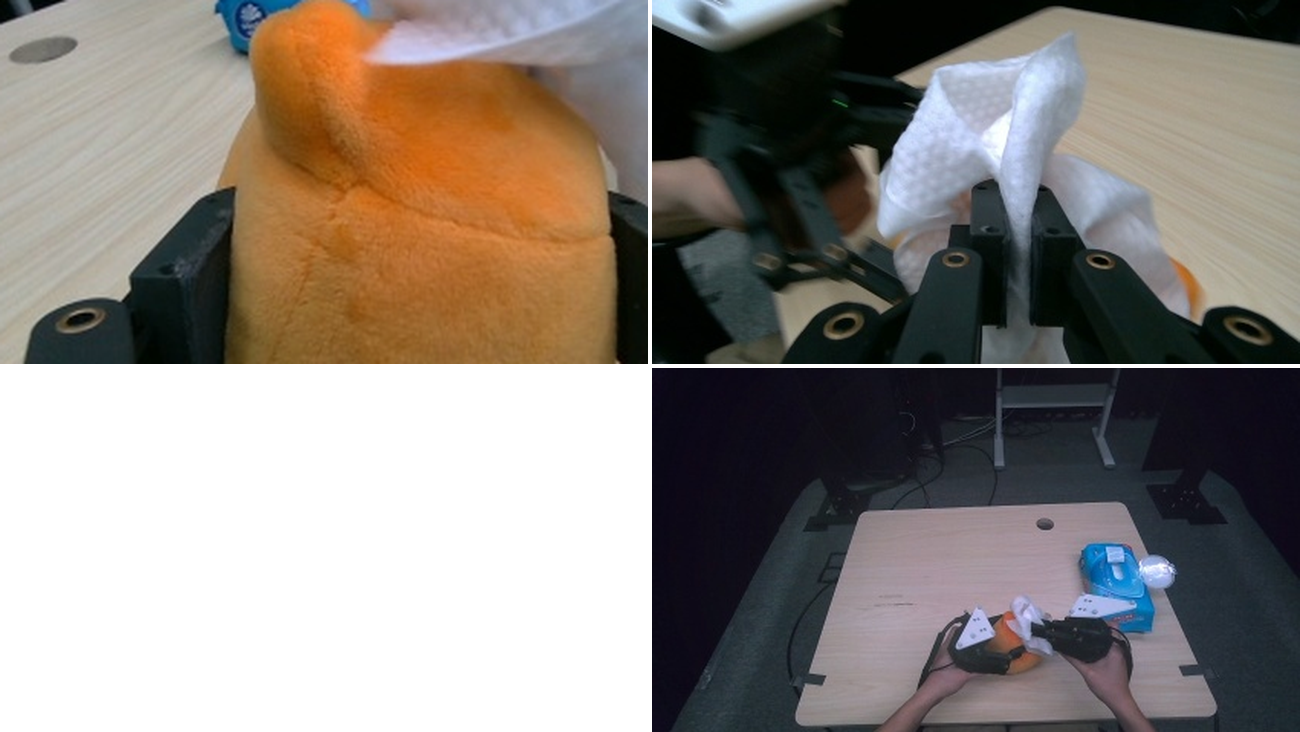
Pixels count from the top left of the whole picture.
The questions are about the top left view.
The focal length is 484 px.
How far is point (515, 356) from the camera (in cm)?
6.5
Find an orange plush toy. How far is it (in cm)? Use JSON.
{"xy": [422, 285], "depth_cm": 6.6}
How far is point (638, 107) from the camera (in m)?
0.10
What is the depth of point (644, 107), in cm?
9.8
